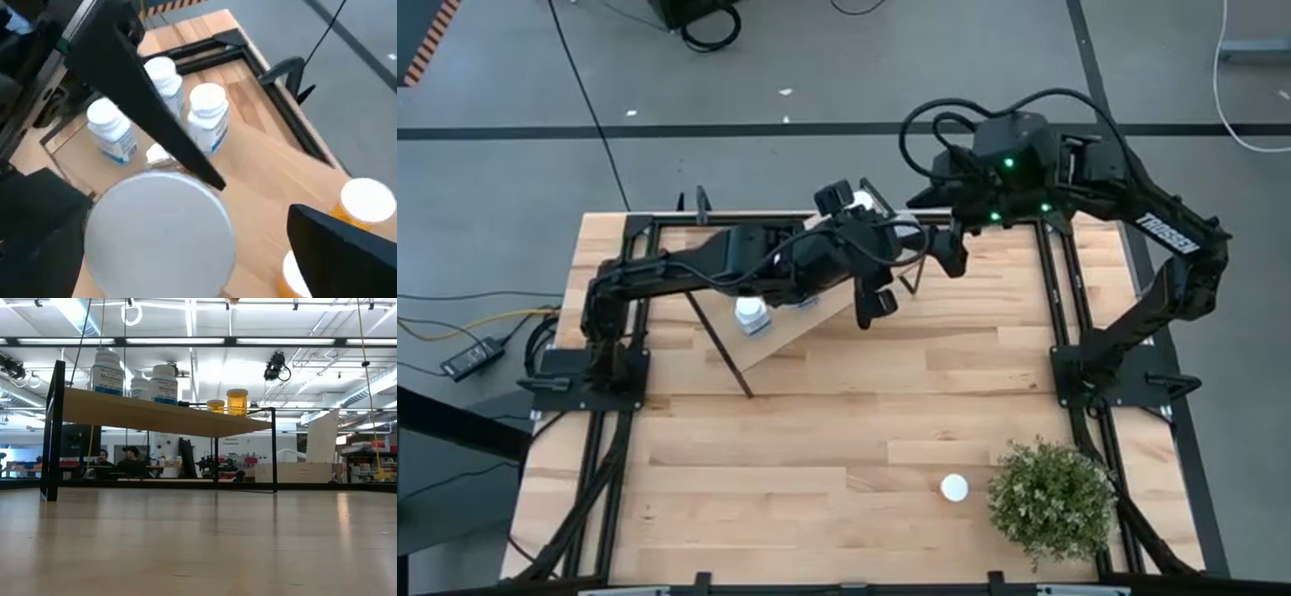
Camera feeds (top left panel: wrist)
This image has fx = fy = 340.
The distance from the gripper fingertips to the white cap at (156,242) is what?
1.5 cm.
